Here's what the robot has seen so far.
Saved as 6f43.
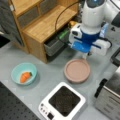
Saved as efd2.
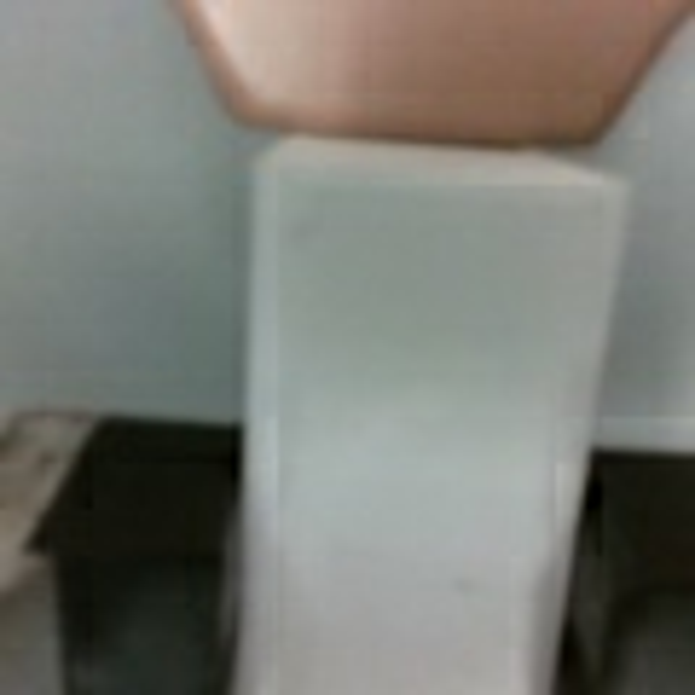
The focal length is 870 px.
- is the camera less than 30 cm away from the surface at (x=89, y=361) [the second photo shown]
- Yes
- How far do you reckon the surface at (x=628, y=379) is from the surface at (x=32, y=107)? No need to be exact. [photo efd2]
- 10 cm
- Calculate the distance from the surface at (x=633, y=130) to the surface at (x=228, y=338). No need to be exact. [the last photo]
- 7 cm
